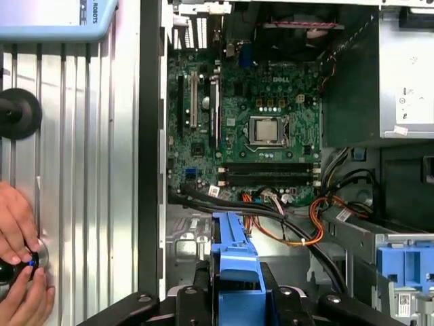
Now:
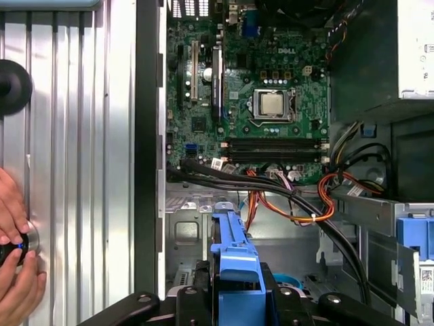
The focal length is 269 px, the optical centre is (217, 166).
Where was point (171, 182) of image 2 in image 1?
[172, 203]
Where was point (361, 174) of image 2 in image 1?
[352, 196]
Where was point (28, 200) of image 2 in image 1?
[38, 219]
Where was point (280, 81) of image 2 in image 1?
[274, 109]
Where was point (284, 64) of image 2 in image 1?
[278, 92]
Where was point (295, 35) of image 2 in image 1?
[289, 65]
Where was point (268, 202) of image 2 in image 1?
[261, 226]
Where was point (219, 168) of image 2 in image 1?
[216, 195]
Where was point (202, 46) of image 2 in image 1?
[201, 76]
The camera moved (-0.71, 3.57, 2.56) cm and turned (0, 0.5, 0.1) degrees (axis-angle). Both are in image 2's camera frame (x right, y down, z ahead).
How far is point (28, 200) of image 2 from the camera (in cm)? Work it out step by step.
Same point in image 1: (38, 219)
Lens distortion: small
Without the rotation = (38, 219) rotated by (0, -0.5, -0.1) degrees = (35, 220)
Parallax in y = 220 - 200 = 20 px
Pixels from centre = 220 - 166 = 54 px
Depth = (focal length · move down - pixels from centre · move ahead) / parallax = (269 · 3.57 - 54 · 2.56) / 20 = (960.33 - 138.24) / 20 = 822.09 / 20 = 41.1 cm
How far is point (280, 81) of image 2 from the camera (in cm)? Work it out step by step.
Same point in image 1: (274, 109)
Lens distortion: small
Without the rotation = (274, 109) rotated by (0, -0.5, -0.1) degrees = (271, 109)
Parallax in y = 109 - 81 = 28 px
Pixels from centre = 109 - 166 = -57 px
Depth = (focal length · move down - pixels from centre · move ahead) / parallax = (269 · 3.57 - (-57) · 2.56) / 28 = (960.33 - (-145.92)) / 28 = 1106.25 / 28 = 39.5 cm
